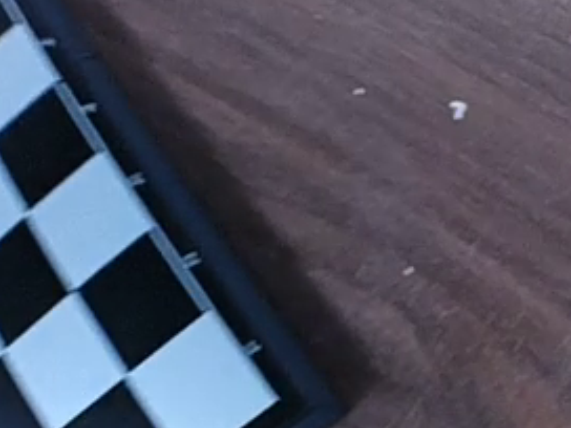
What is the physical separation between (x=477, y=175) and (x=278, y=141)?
0.210ft

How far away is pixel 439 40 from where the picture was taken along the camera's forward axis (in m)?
0.226

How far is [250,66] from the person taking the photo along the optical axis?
0.237m

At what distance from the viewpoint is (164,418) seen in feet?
0.656

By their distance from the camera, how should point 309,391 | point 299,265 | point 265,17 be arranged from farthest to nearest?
point 265,17, point 299,265, point 309,391

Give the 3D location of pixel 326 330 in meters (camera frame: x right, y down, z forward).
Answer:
(0.012, 0.035, 0.213)

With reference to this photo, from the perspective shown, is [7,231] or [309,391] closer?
[309,391]

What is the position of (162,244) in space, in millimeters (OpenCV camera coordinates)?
(-37, 9, 211)

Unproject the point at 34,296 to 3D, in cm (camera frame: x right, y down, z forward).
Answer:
(-8.0, 2.4, 21.6)

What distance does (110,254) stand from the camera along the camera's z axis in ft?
0.701

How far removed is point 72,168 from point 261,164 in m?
0.061

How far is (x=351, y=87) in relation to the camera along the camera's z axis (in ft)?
0.749

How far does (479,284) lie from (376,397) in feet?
0.151

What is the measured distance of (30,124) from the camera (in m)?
0.229

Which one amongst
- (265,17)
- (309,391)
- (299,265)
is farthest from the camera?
(265,17)

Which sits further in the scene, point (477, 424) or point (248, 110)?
point (248, 110)

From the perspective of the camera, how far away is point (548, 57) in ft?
0.717

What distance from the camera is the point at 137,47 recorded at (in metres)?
0.247

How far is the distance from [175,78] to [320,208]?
0.227 feet

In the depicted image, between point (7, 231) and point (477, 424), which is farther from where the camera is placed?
point (7, 231)

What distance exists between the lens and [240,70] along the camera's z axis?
0.237m

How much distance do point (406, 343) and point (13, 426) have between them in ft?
0.414

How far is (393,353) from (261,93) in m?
0.094
